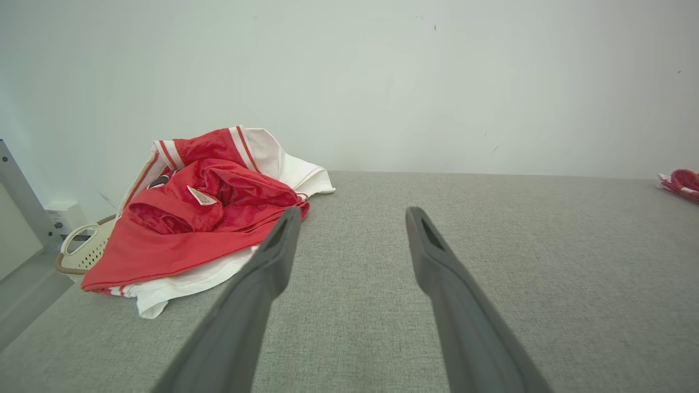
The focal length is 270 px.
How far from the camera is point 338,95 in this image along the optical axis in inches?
21.93

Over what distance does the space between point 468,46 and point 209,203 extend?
1.758 ft

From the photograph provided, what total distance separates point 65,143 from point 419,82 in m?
0.845

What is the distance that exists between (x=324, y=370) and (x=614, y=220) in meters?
0.377

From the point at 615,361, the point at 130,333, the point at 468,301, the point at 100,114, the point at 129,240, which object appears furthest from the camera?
the point at 100,114

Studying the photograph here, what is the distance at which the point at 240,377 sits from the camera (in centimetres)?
6.1

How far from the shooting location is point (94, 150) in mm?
628

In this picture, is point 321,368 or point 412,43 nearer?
point 321,368

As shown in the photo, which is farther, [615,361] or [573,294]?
[573,294]

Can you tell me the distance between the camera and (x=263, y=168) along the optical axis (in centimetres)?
33.8

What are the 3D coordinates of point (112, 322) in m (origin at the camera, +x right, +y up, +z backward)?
(-0.189, -0.107, -0.209)

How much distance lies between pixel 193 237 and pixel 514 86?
2.054 feet

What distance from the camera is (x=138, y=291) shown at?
220 millimetres

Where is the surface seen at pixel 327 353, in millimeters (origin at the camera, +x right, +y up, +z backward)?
(-12, -113, -182)

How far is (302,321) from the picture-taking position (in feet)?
0.665

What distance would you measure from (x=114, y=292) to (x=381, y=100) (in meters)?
0.515

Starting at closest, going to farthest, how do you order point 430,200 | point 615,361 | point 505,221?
point 615,361 < point 505,221 < point 430,200

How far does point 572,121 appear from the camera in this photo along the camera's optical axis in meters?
0.562

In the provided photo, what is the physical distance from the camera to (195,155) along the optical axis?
0.963ft

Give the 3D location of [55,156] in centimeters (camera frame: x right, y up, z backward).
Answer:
(-72.9, 8.4, -64.0)

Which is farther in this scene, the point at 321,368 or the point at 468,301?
the point at 321,368

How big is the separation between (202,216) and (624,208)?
0.521 meters

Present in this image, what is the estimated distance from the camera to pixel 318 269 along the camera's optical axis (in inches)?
9.59
